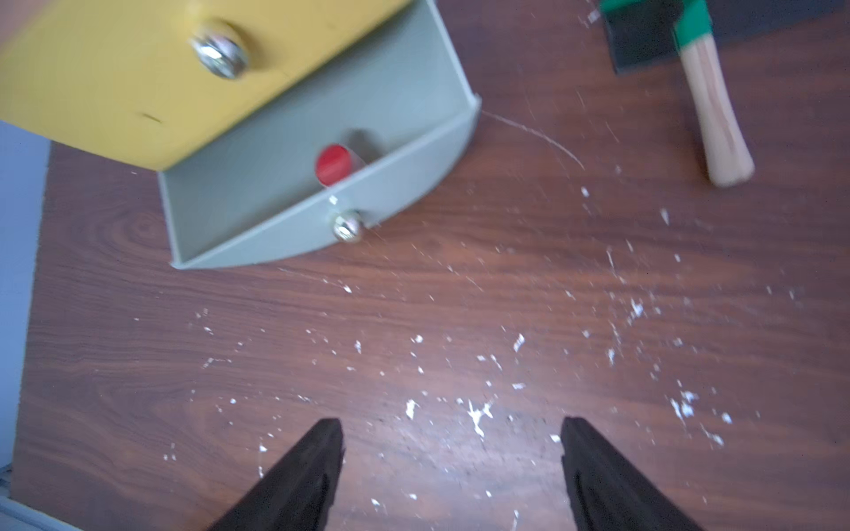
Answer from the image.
[INFO] gripper centering move for the red paint can at (333, 164): Left: 8 centimetres / up: 5 centimetres.
